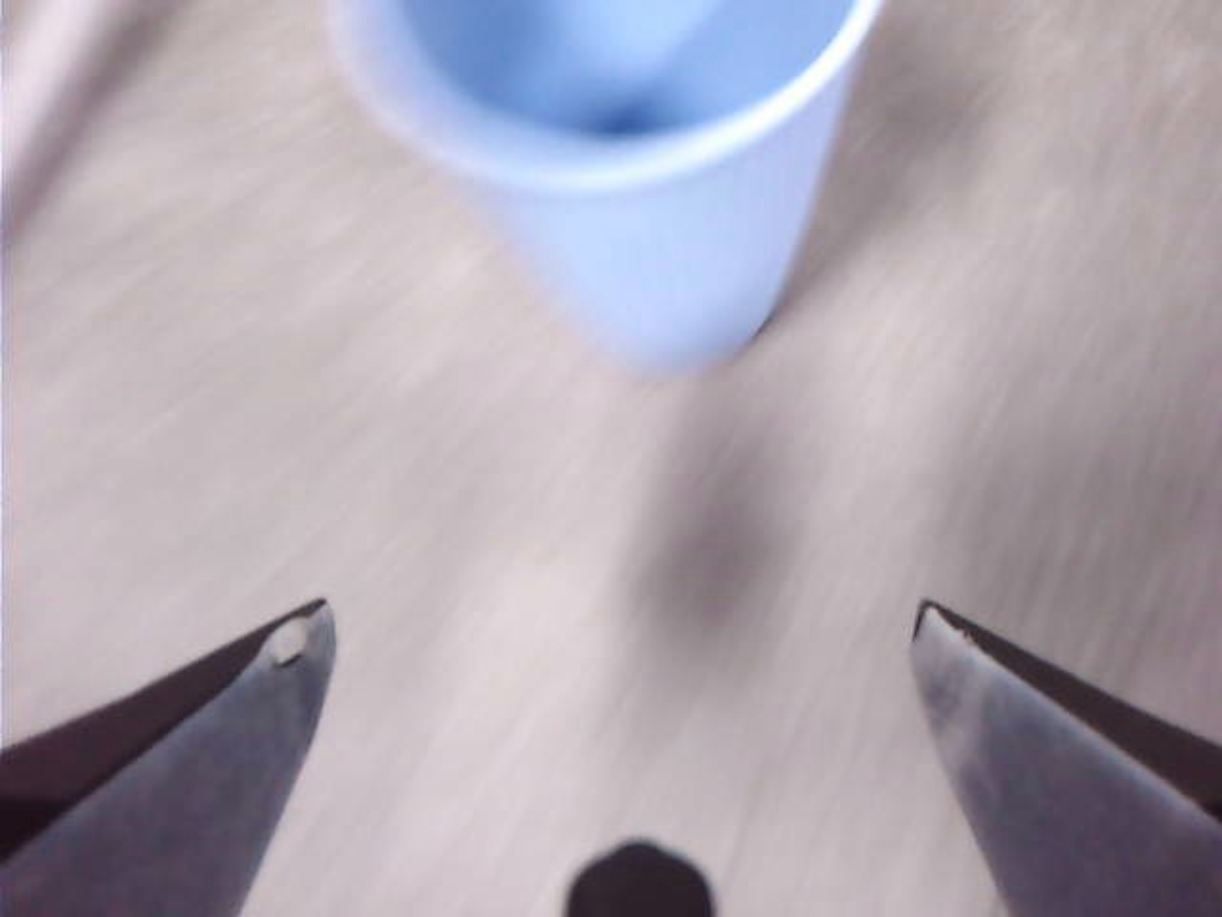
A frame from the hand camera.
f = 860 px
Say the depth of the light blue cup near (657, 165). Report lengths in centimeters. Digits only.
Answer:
13.5
